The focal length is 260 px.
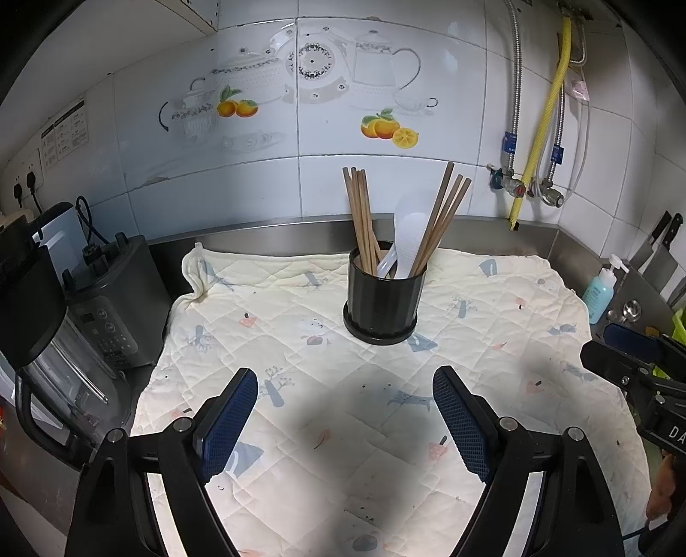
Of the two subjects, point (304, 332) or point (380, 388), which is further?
point (304, 332)

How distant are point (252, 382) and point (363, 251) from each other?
0.910 ft

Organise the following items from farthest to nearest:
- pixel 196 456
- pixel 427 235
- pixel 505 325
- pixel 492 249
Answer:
1. pixel 492 249
2. pixel 505 325
3. pixel 427 235
4. pixel 196 456

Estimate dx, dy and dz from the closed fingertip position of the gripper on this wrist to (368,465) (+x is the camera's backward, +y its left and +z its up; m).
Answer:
(-0.105, -0.026, -0.141)

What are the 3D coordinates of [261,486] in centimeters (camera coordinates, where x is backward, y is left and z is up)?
(-21.1, 8.5, -19.4)

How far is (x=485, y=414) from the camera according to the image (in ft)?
0.25

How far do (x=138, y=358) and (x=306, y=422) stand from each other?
0.894 ft

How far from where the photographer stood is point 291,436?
0.26 meters

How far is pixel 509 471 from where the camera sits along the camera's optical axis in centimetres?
5.0

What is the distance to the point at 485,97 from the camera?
326 millimetres

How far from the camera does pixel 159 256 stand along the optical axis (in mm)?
397

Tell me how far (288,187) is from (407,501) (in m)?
0.47

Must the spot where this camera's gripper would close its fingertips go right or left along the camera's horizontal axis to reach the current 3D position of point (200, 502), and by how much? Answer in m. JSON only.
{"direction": "left", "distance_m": 0.035}

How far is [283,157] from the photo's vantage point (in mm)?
371

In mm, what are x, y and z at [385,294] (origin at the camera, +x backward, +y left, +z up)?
(-317, -50, 4)

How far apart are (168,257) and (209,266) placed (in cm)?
8.6

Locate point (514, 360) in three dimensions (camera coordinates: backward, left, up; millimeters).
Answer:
(-335, -261, -97)

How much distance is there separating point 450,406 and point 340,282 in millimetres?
392

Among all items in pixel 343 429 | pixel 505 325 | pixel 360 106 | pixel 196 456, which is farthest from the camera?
pixel 505 325

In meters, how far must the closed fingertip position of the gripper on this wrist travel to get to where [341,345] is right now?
0.24

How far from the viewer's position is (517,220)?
49.1 centimetres

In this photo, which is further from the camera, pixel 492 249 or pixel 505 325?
pixel 492 249

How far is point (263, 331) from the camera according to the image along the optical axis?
383 mm

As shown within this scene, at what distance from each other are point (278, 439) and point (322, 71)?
0.50m

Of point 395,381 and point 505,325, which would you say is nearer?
point 395,381

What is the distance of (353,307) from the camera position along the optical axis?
1.193ft

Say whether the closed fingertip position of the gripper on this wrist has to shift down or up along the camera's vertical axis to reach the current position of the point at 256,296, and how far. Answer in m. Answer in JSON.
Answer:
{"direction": "up", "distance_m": 0.036}
